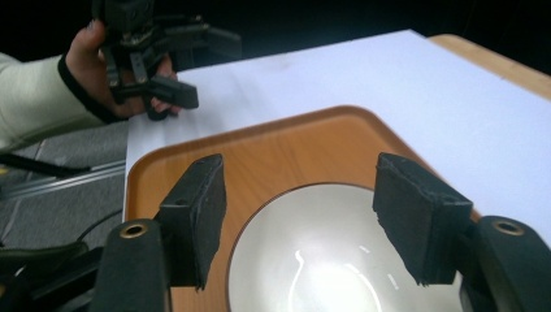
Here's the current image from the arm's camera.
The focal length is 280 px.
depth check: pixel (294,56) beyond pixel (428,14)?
No

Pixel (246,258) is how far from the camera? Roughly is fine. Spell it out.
Fifteen centimetres

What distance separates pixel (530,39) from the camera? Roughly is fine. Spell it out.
One hundred seventeen centimetres

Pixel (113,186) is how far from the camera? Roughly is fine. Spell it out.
One hundred twenty centimetres

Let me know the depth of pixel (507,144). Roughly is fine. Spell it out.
Twenty-nine centimetres

